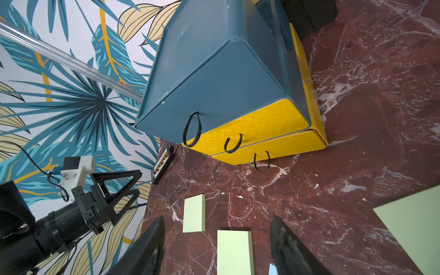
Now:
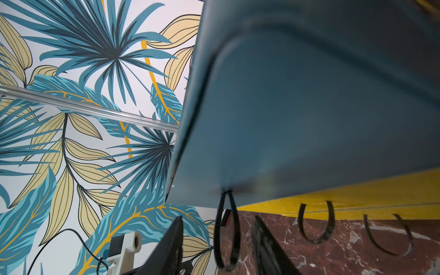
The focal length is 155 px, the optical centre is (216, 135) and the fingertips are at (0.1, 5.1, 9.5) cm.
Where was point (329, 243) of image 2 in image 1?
[235, 178]
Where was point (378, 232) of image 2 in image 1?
[260, 166]
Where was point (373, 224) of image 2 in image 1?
[258, 164]
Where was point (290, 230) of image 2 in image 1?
[212, 176]
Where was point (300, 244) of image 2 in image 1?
[217, 183]
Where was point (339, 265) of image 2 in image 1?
[237, 189]
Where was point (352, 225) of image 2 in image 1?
[248, 166]
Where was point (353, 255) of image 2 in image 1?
[245, 181]
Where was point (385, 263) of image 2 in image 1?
[258, 181]
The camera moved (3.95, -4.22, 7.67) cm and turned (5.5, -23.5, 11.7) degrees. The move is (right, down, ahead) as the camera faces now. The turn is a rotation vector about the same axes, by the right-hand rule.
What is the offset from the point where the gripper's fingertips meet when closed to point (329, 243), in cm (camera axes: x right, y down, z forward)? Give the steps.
Match in image 1: (235, 178)
Lens distortion: small
With the camera's turn undone = (235, 178) rotated by (-5.5, 23.5, -11.7) degrees = (322, 190)
Shift in y = 190 - 243 = -53 px
Pixels from centre = 190 - 135 = 55 px
Depth = (focal length * move down - pixels from centre * move ahead) / shift = (155 * (-4.22) - 55 * 7.67) / (-53) = (-654.1 - 421.85) / (-53) = -1075.95 / (-53) = 20.3 cm
Right of the camera ~ 14.9 cm
Down from the camera ~ 13.2 cm
From the fingertips = (right, down, depth) - fingertips = (14.9, 13.2, 20.3) - (0.1, 5.1, 9.5) = (14.8, 8.1, 10.8) cm
Is that point where the fingertips would close? no
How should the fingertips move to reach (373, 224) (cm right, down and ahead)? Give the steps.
Match in image 1: (258, 164)
Lens distortion: small
With the camera's turn undone = (258, 164) rotated by (-5.5, 23.5, -11.7) degrees = (351, 170)
Shift in y = 170 - 224 = -54 px
Pixels from centre = 170 - 135 = 35 px
Depth = (focal length * move down - pixels from centre * move ahead) / shift = (155 * (-4.22) - 35 * 7.67) / (-54) = (-654.1 - 268.45) / (-54) = -922.55 / (-54) = 17.1 cm
Right of the camera ~ 17.5 cm
Down from the camera ~ 9.2 cm
From the fingertips = (right, down, depth) - fingertips = (17.5, 9.2, 17.1) - (0.1, 5.1, 9.5) = (17.4, 4.1, 7.6) cm
Is that point where the fingertips would close? no
